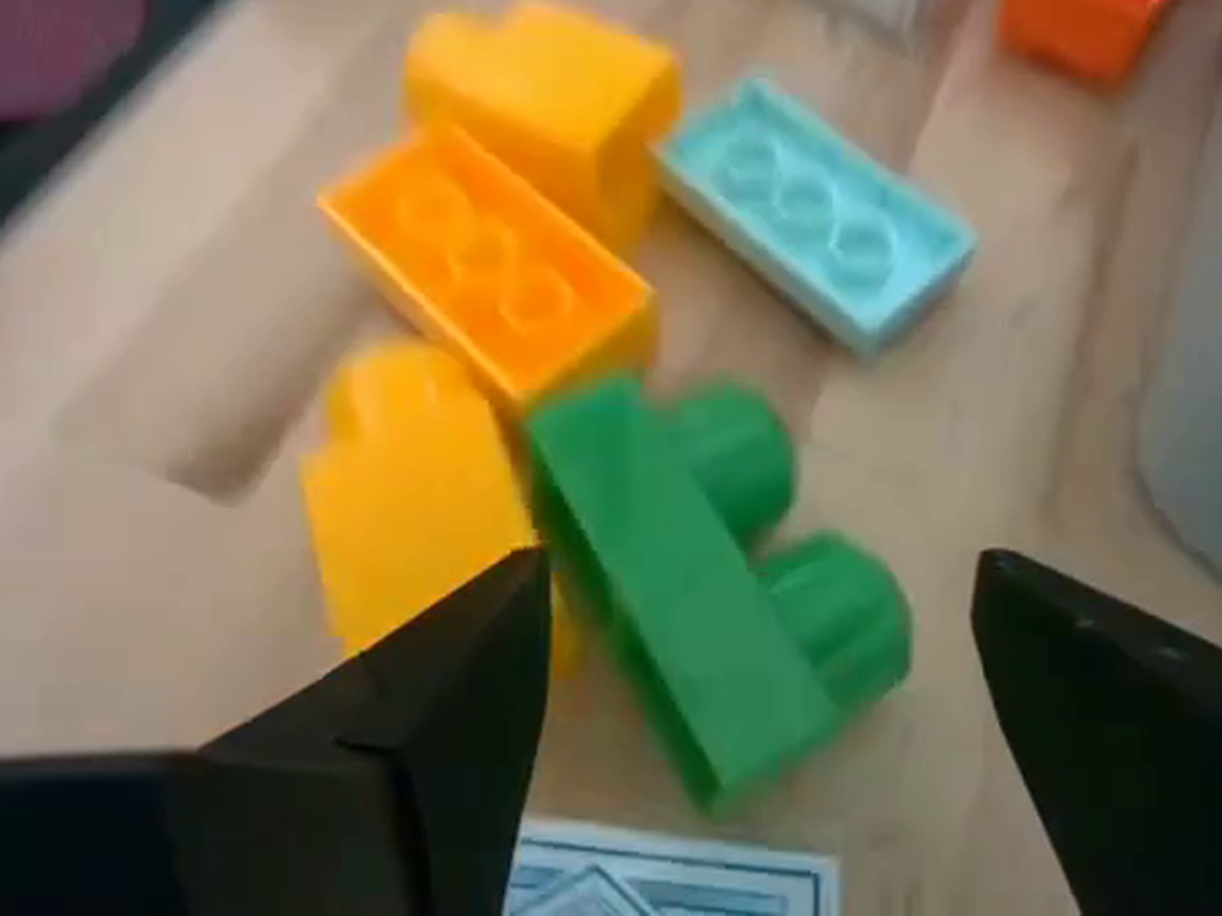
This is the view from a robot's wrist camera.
Which way should the gripper drift, left or right, to steer clear of the pale teal block at (812,205)?

left

Interpolating halfway from the orange block at (482,259) toward the pale teal block at (812,205), is the new point to the left or right of where you started?

right

If the picture loses rows of pixels from its bottom, does the green block at (723,594) outlast the pale teal block at (812,205)?

no

Looking from the bottom of the picture upward, is the pale teal block at (812,205) seen earlier than the green block at (723,594)?

no

To stretch a string straight from the camera to one object, which needs the shorter string, the pale teal block at (812,205) or the green block at (723,594)?

the green block

Turn the photo upside down with a half-turn. Is the orange block at (482,259) then to the right or left of the green block at (723,594)?

right

